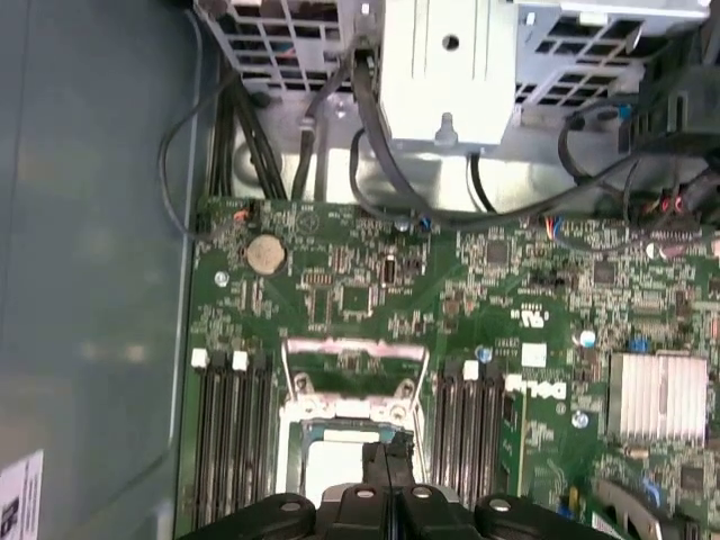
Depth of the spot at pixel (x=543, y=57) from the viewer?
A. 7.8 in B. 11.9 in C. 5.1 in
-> A
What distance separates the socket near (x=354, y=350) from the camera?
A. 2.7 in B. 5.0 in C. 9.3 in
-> C
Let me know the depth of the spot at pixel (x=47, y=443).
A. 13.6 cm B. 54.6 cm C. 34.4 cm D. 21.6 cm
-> A
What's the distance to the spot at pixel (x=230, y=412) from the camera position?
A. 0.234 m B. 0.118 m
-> A
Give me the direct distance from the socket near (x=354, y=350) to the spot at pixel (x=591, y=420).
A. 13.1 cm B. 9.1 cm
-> A
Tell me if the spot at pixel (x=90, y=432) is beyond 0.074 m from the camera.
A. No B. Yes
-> B
